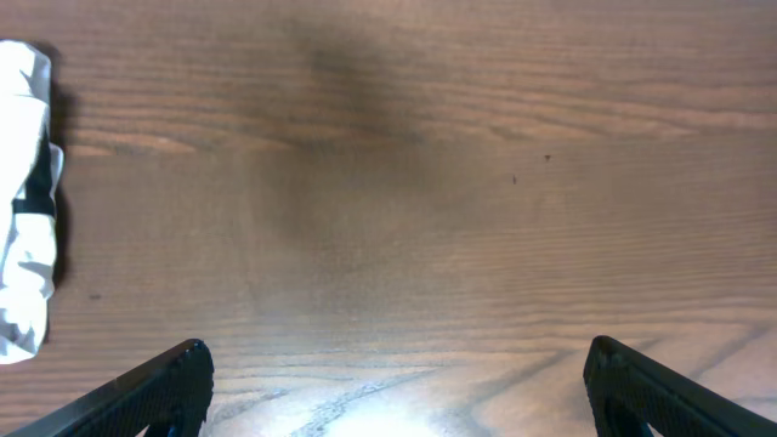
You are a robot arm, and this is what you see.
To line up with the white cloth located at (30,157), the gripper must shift left.
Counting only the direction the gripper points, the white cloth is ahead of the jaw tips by 171 mm.
